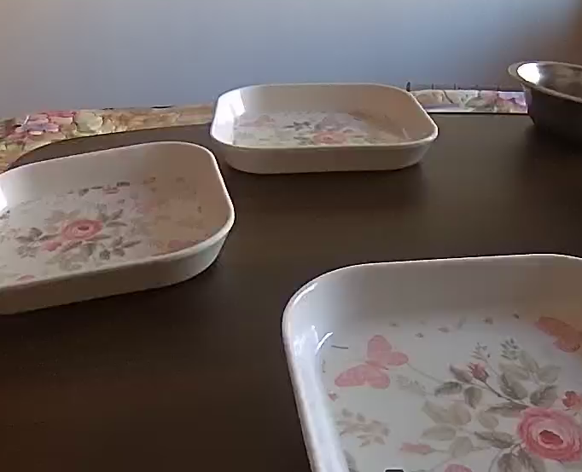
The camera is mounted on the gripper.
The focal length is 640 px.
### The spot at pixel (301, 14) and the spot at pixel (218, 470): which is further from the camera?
The spot at pixel (301, 14).

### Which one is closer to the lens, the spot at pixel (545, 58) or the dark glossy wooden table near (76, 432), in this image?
The dark glossy wooden table near (76, 432).

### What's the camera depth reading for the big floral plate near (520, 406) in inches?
Approximately 7.4 in.

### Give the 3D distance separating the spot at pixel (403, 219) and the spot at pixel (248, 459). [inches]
Approximately 6.9 in.

